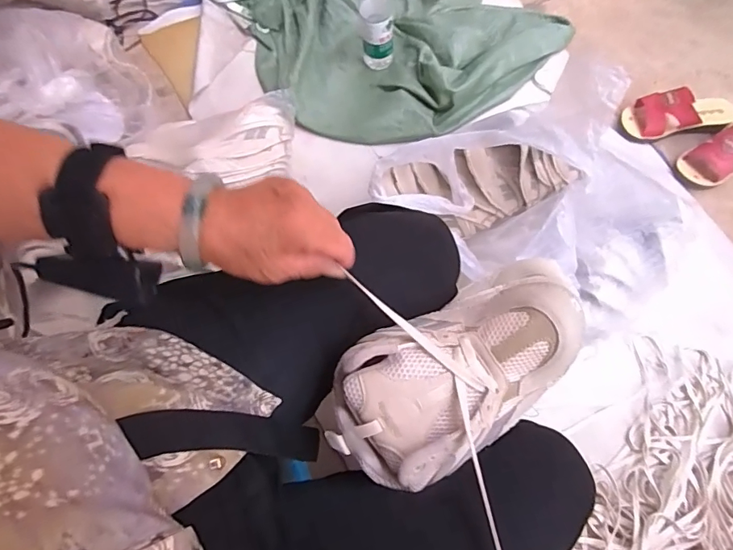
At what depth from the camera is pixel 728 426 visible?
2.438 feet

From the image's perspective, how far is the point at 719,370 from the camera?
0.770 m

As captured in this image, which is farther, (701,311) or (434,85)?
(434,85)

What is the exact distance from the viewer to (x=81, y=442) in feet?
0.714

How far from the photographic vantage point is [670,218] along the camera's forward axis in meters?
0.625

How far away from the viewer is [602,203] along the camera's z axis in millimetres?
583

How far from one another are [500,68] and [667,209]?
1.584 ft

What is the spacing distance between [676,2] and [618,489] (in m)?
1.083

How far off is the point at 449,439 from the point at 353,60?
0.880 metres

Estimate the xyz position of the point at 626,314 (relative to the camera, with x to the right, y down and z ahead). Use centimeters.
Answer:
(36.7, 5.7, 64.3)

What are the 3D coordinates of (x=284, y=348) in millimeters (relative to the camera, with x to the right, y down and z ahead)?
(-69, 63, 401)

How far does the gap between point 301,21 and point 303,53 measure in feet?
0.264

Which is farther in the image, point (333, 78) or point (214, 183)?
point (333, 78)

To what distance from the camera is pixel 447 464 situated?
353mm

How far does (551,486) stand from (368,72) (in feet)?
2.880

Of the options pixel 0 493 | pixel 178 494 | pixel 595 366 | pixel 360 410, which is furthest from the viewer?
pixel 595 366

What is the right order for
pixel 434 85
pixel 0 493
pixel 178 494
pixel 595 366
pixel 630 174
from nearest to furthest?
pixel 0 493, pixel 178 494, pixel 630 174, pixel 595 366, pixel 434 85

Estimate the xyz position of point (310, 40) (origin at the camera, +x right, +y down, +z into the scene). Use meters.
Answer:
(-0.115, -0.481, 0.977)

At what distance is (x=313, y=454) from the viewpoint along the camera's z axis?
0.434 m

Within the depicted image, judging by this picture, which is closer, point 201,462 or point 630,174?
point 201,462

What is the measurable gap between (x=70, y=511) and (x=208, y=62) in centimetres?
102.4

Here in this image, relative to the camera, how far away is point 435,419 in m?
0.345

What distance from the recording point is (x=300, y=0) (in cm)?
103.8
